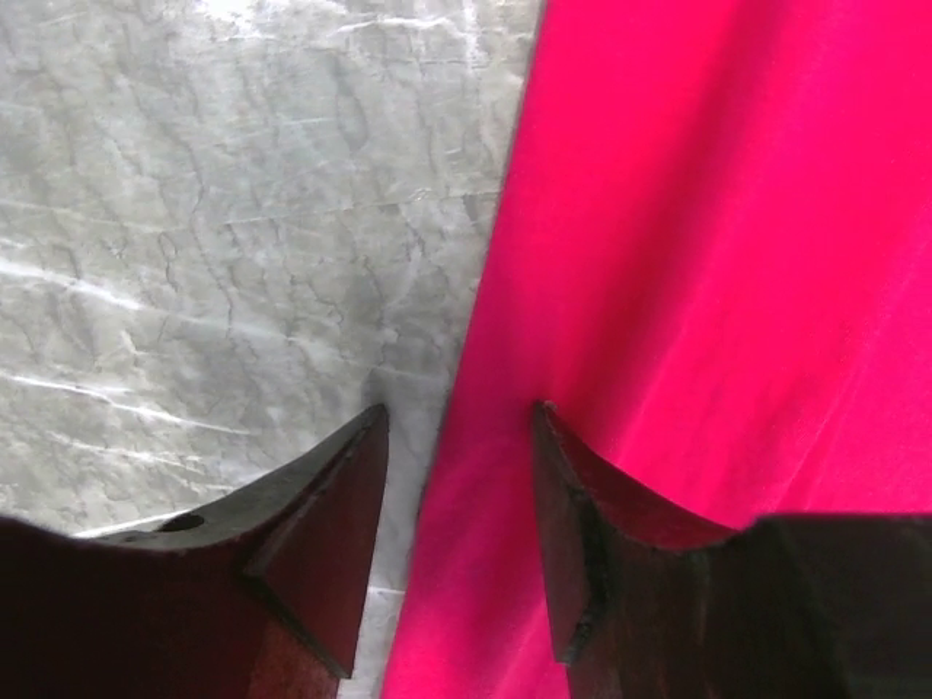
Is the crimson cloth @ 707,280 on the left or right of the gripper as seen in the photo?
a) left
b) right

b

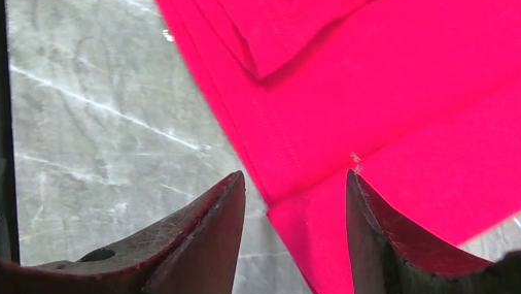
Is the cloth @ 424,39 on the left or right of the gripper as seen in the photo?
a) right
b) left

a

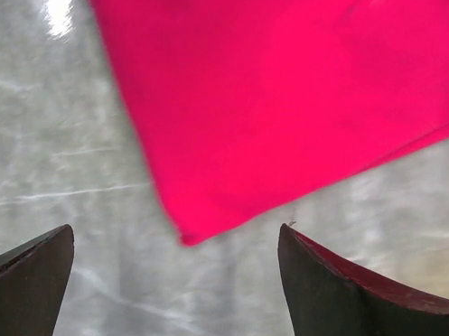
Is the crimson cloth @ 270,88 on the left or right of the gripper as seen in the photo?
a) left
b) right

b

